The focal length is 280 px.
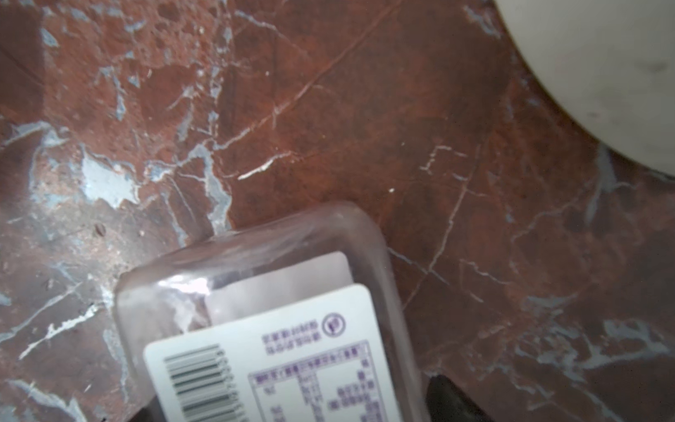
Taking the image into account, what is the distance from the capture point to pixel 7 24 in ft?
0.269

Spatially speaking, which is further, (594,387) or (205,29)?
(594,387)

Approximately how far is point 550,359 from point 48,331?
0.627 ft

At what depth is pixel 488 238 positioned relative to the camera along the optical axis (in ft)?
0.362

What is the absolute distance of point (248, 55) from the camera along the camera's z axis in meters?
0.094

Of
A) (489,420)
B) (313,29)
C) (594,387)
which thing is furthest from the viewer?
(594,387)

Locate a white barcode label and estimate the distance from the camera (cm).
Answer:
[275, 379], 5.8 cm

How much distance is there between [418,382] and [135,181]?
10.6cm

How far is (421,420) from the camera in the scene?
0.070 metres

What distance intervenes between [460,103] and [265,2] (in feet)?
0.242

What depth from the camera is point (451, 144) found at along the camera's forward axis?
106 millimetres

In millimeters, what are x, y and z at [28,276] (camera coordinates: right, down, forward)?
(-110, 22, 86)

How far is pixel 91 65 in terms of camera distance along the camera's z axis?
0.284ft

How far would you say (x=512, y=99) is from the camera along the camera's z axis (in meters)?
0.108

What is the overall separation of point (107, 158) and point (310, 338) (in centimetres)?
9.0

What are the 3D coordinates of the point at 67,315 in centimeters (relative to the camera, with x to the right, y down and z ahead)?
(-9.8, 3.6, 8.9)

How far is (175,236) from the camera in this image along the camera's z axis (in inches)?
3.68
